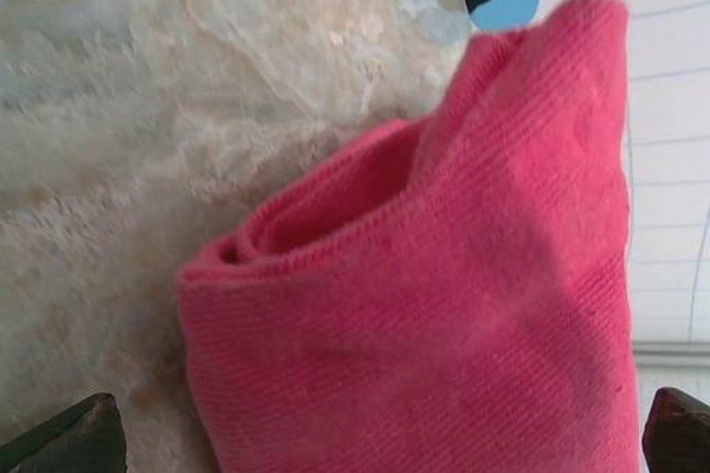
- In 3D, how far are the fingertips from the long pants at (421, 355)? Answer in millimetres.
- roughly 13 millimetres
